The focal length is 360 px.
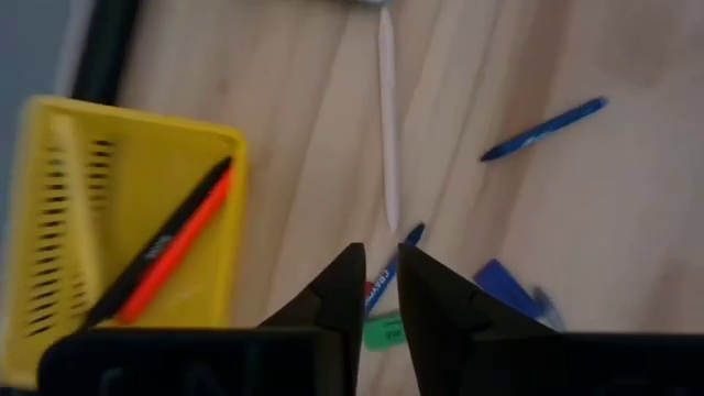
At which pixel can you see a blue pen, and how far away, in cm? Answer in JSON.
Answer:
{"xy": [546, 125], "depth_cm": 23.2}

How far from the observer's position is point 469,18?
0.233 meters

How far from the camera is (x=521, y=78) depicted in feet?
0.771

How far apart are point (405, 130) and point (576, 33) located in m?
0.131

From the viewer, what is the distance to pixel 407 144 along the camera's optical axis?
237 mm

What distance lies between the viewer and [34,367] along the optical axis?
191mm

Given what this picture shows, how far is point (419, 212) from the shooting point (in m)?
0.240

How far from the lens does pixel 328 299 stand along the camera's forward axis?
68mm

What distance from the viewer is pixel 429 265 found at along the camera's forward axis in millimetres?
87

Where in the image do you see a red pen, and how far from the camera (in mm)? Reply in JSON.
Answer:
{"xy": [175, 253], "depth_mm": 226}

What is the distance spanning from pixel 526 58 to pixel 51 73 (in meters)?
0.306

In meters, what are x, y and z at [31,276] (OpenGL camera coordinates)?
(-0.177, -0.041, -0.193)

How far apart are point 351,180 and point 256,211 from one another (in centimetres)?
6.7

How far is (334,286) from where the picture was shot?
7.5 cm

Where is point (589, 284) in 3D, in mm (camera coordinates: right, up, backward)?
(162, -57, -243)

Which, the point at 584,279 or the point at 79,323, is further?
the point at 584,279

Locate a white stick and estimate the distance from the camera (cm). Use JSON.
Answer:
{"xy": [387, 121], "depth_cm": 23.6}

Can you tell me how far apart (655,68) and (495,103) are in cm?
11.0
